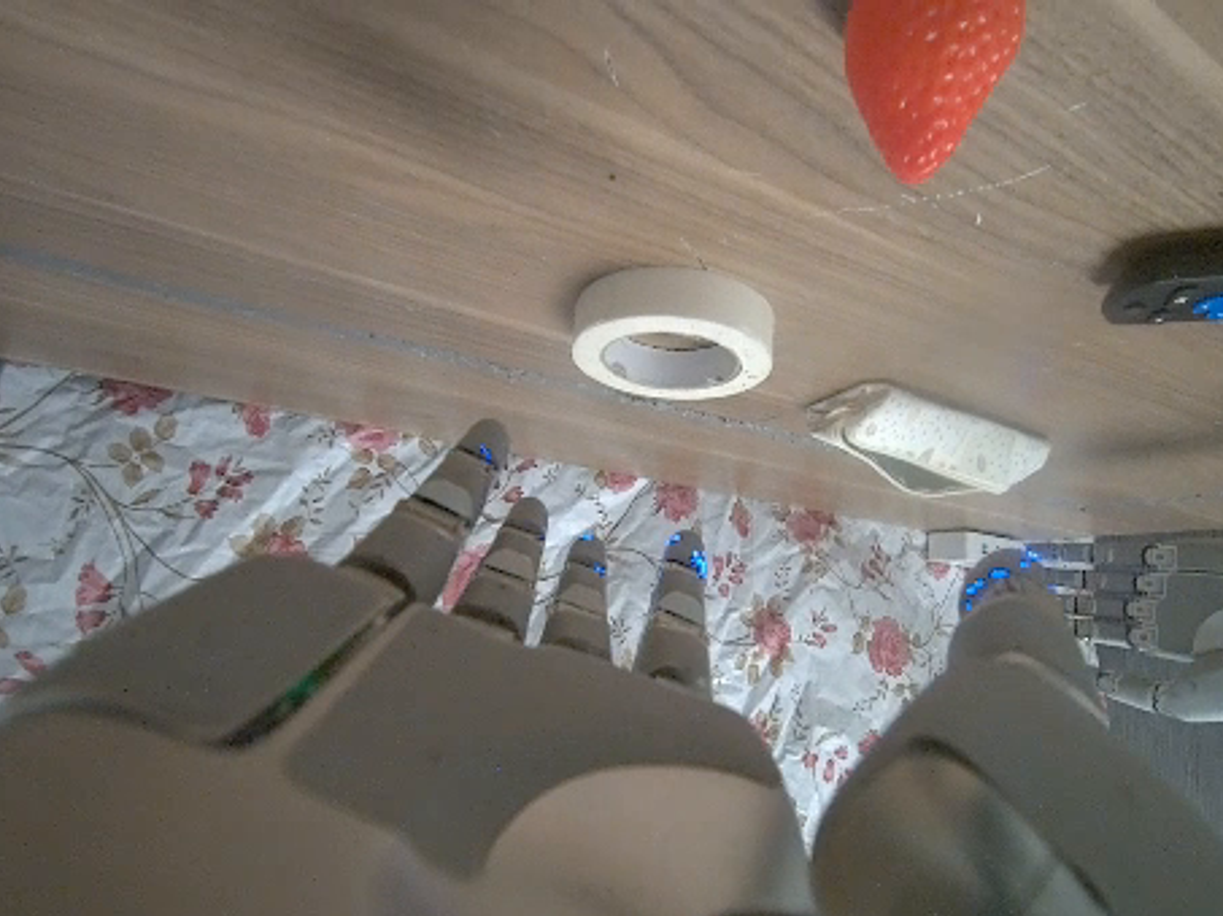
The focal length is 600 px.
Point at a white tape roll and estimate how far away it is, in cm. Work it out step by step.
Pixel: (676, 325)
Edges: (577, 328), (771, 339)
Size in pixels = √((771 − 577)² + (339 − 328)²) = 194 px
Actual size ≈ 10.0 cm
Distance = focal length × actual size ÷ size in pixels = 600 × 10.0 ÷ 194 = 30.9 cm
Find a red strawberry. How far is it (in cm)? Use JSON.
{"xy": [930, 44], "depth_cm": 13.3}
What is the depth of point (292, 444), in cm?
61.5
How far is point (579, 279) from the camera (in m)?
0.310
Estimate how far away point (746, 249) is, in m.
0.272
